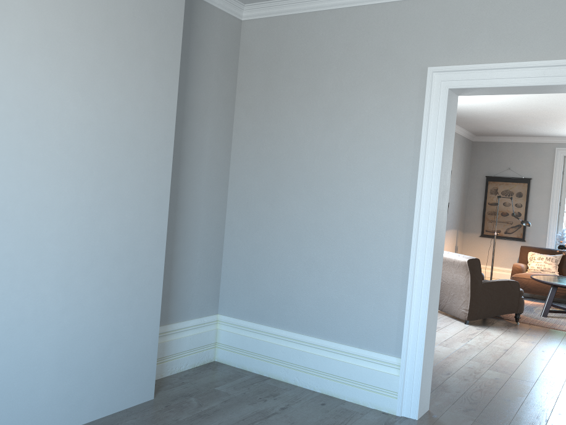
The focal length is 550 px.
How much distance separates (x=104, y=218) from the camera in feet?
9.75

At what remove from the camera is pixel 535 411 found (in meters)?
3.74

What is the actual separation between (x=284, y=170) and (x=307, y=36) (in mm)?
972

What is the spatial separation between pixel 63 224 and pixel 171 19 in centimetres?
137

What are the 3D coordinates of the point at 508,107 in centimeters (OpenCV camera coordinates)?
(298, -139, 720)

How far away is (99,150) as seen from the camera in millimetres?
2901

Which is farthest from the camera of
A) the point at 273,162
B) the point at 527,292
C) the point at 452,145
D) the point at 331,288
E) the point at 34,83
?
the point at 527,292

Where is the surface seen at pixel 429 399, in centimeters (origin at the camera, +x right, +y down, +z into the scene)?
(102, 130, 381)

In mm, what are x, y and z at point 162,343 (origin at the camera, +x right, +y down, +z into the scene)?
(-827, 902, 3765)

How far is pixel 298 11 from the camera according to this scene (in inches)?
156

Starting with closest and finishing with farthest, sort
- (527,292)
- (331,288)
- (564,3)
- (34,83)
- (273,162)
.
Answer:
(34,83)
(564,3)
(331,288)
(273,162)
(527,292)

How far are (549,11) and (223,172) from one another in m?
2.41

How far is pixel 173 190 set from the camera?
3781 millimetres

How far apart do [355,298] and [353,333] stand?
238 millimetres

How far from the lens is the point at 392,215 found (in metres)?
3.55

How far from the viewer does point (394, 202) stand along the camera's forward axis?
355 cm

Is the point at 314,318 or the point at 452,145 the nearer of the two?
the point at 452,145

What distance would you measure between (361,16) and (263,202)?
1475 millimetres

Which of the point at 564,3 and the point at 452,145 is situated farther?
the point at 452,145

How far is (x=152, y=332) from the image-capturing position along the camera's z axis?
3.35 meters

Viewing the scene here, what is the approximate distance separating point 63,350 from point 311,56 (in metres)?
2.50

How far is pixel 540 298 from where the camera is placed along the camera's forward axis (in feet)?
29.7
